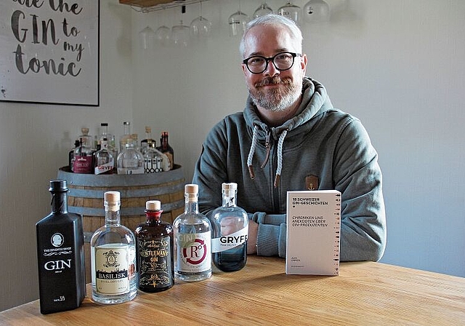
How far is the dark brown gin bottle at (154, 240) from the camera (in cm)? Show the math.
Edges: (153, 199), (156, 292)
Physical size ≈ 17.1 cm
Apparent size = √((156 - 153)² + (292 - 199)²) = 93 px
Focal length ≈ 470 px
Depth = focal length · physical size / apparent size = 470 · 17.1 / 93 = 86.4 cm
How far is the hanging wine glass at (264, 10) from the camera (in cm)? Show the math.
Edges: (252, 16), (273, 10)
Physical size ≈ 8.9 cm
Apparent size = √((273 - 252)² + (16 - 10)²) = 22 px
Depth = focal length · physical size / apparent size = 470 · 8.9 / 22 = 190.1 cm
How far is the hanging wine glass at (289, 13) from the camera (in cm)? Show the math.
Edges: (278, 8), (300, 19)
Physical size ≈ 10.0 cm
Apparent size = √((300 - 278)² + (19 - 8)²) = 25 px
Depth = focal length · physical size / apparent size = 470 · 10.0 / 25 = 188.0 cm
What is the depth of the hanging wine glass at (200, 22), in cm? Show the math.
Edges: (200, 1), (202, 38)
Physical size ≈ 17.6 cm
Apparent size = √((202 - 200)² + (38 - 1)²) = 37 px
Depth = focal length · physical size / apparent size = 470 · 17.6 / 37 = 223.6 cm
